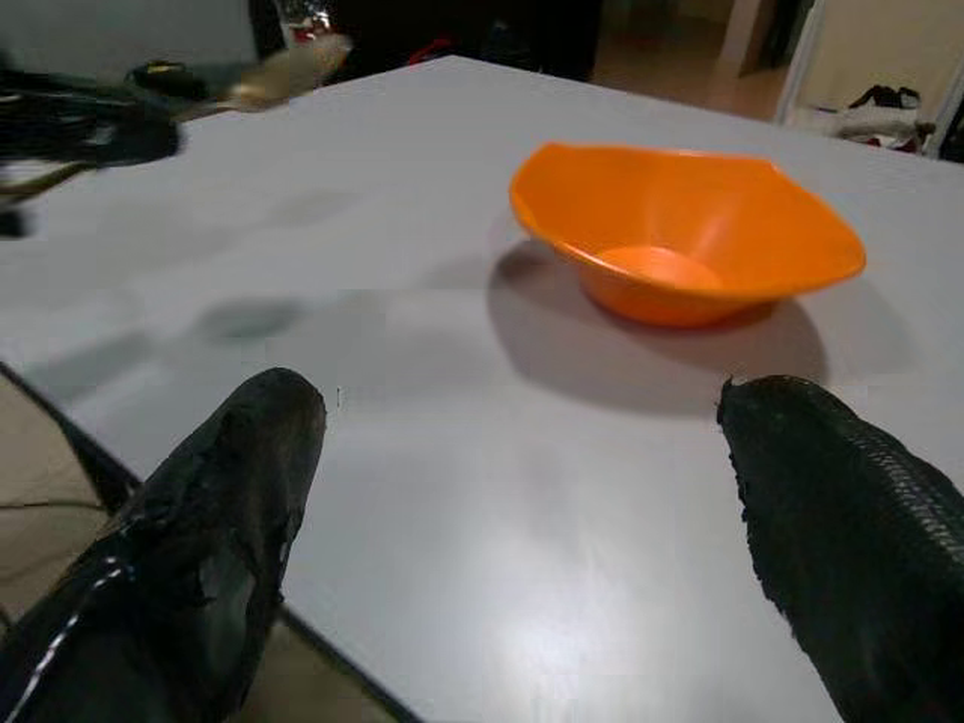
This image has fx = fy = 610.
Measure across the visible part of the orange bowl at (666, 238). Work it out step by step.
Physical span ≈ 16.2 cm
Opposite edges: (521, 226), (865, 255)
Span in the image = √((865 - 521)² + (255 - 226)²) = 345 px
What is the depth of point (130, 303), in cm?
34.0
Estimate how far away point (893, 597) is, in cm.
6.2
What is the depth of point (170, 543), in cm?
5.9
